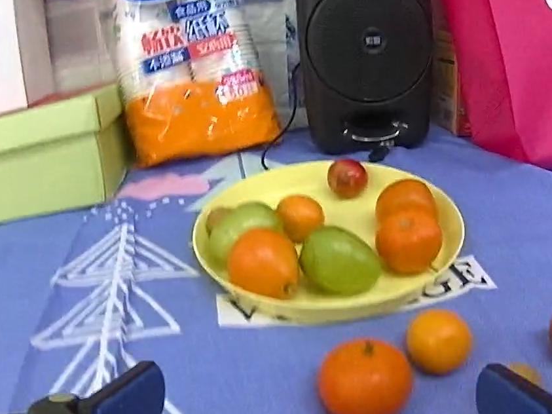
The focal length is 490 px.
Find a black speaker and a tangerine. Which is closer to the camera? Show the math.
Black speaker: pixel (364, 4), depth ≈ 39.9 cm
Tangerine: pixel (364, 379), depth ≈ 19.8 cm
Depths: 19.8 < 39.9
Closer to the camera: tangerine
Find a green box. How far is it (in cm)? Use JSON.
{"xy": [58, 154], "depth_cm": 36.0}
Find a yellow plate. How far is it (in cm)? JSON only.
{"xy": [306, 178], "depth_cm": 40.2}
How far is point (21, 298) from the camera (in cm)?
27.8
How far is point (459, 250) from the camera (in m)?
0.322
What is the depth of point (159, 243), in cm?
33.9
